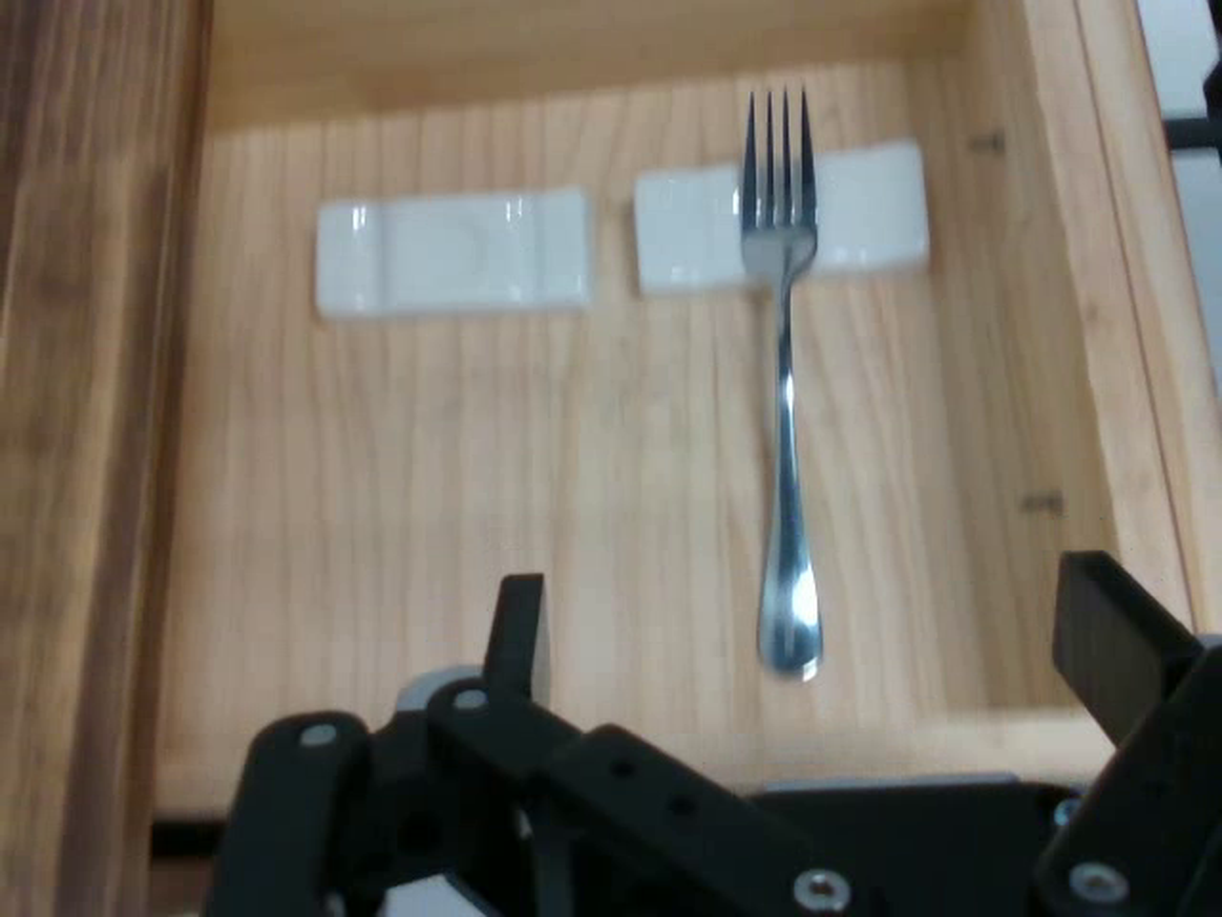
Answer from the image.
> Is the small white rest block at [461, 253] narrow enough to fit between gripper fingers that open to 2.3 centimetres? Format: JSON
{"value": false}
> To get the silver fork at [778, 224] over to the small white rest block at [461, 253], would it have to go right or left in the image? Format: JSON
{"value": "left"}
